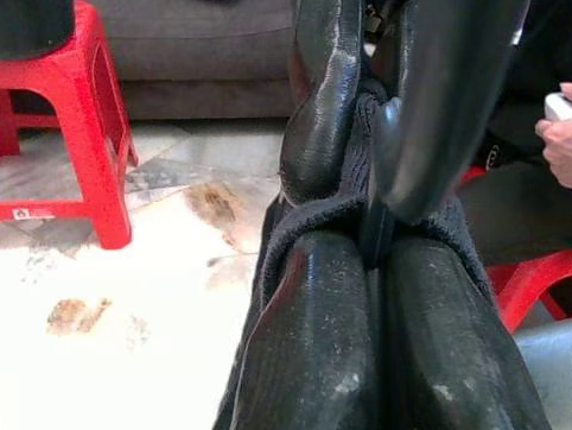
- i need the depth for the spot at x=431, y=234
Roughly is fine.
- It's about 7 cm away.
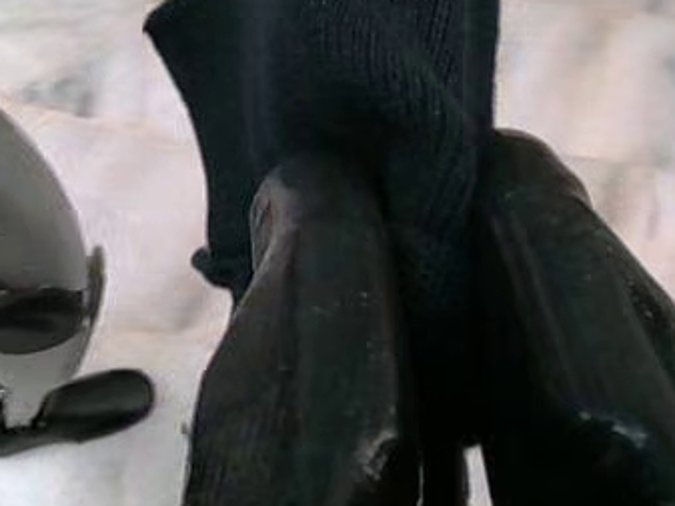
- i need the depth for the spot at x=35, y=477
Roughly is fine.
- It's about 81 cm away.
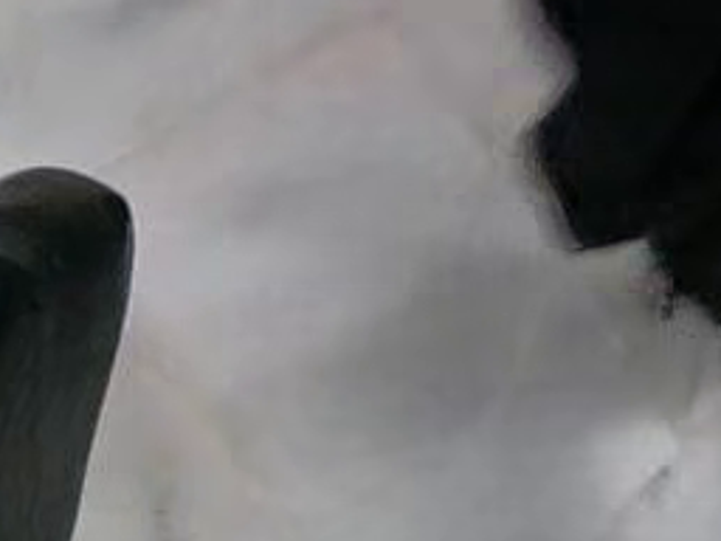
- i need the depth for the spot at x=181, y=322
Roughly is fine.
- It's about 71 cm away.
